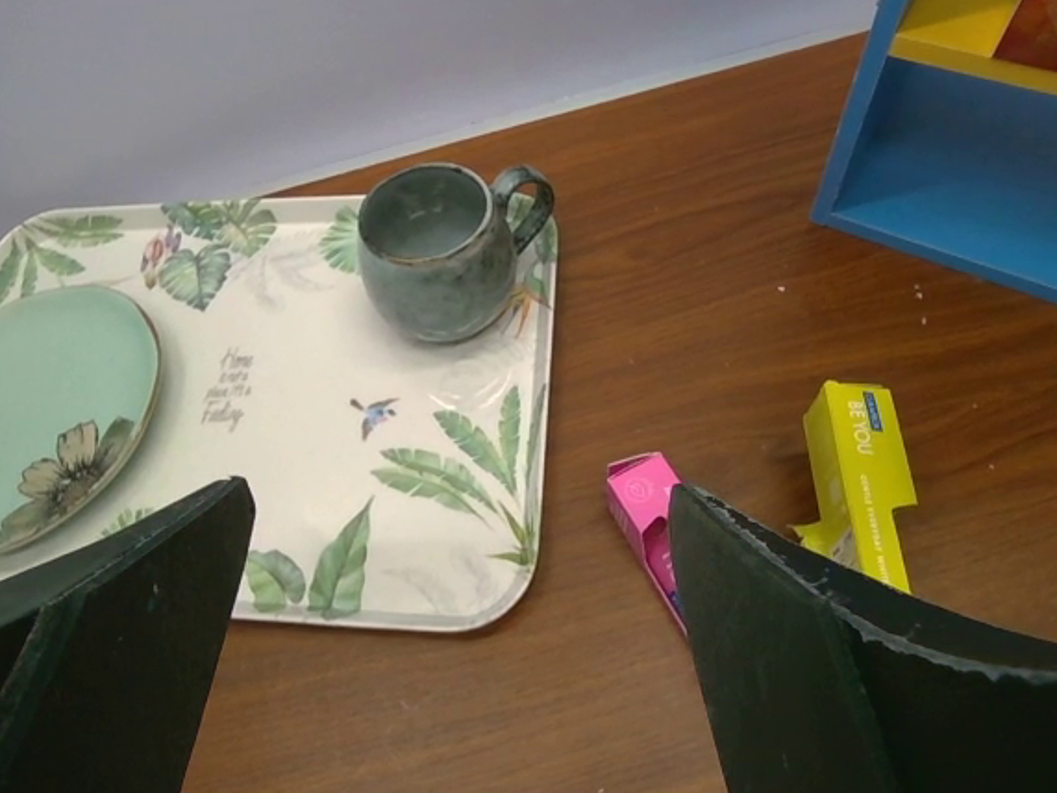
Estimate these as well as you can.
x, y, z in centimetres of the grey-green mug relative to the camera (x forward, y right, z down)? (41.3, -2.2, -5.4)
